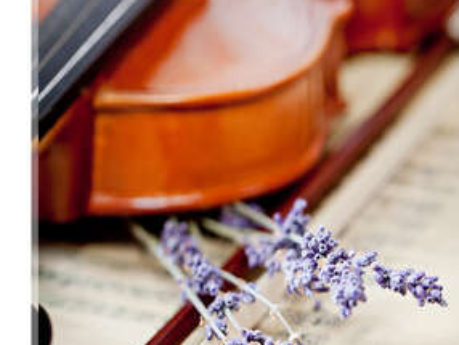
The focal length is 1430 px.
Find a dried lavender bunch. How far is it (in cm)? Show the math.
Position in the image: (302, 280)
Edges: (183, 292), (443, 305)
Apparent size = sqrt((443 - 183)^2 + (305 - 292)^2) = 260 px
Real size: about 6.7 cm
Depth = focal length * real size / apparent size = 1430 * 6.7 / 260 = 36.9 cm
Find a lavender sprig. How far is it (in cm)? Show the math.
Position in the image: (326, 262)
Edges: (235, 209), (445, 305)
Apparent size = sqrt((445 - 235)^2 + (305 - 209)^2) = 231 px
Real size: about 5.9 cm
Depth = focal length * real size / apparent size = 1430 * 5.9 / 231 = 36.5 cm
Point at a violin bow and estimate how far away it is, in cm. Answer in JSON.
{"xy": [305, 188], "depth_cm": 43.9}
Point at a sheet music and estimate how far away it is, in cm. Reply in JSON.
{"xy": [405, 238], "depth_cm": 44.2}
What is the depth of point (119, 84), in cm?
42.3
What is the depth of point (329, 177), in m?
0.45
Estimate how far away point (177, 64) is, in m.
0.43
